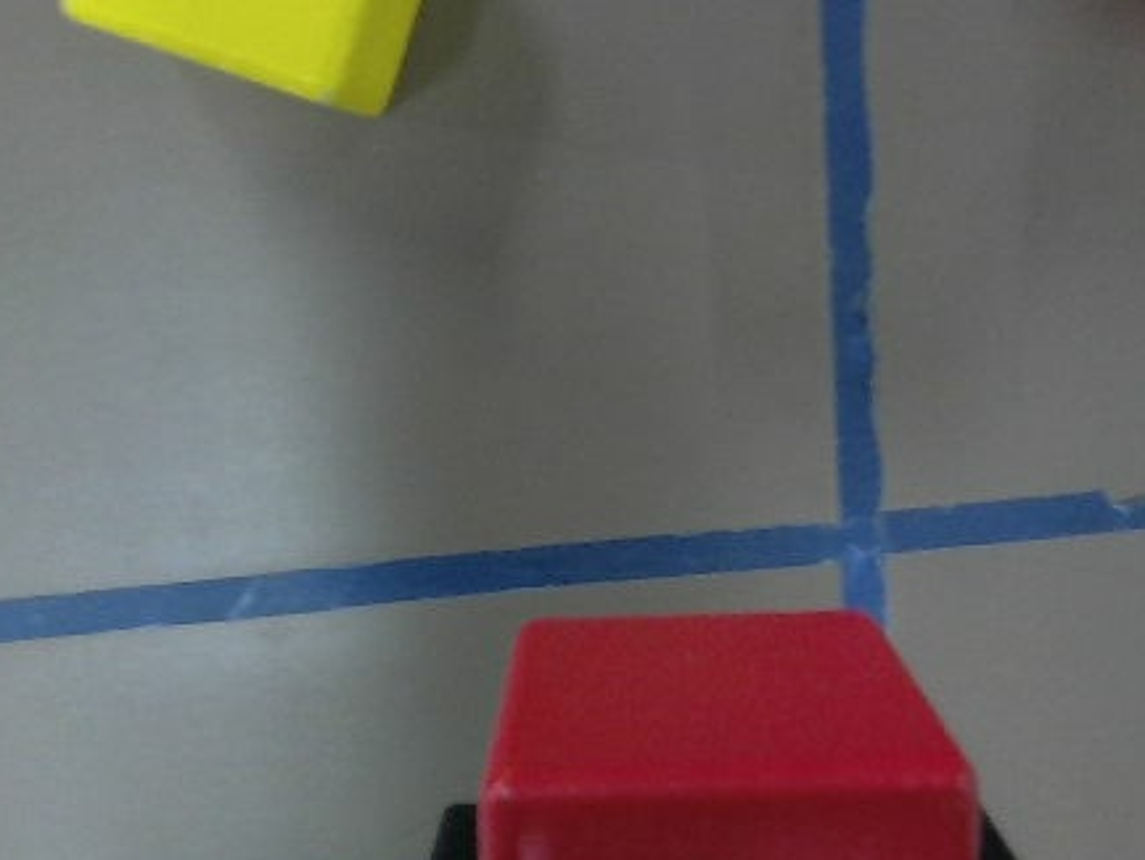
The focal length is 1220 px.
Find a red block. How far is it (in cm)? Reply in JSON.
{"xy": [731, 821], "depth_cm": 11.9}
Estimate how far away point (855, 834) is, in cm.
11.9
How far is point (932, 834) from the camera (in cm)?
11.9
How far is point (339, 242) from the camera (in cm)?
26.1
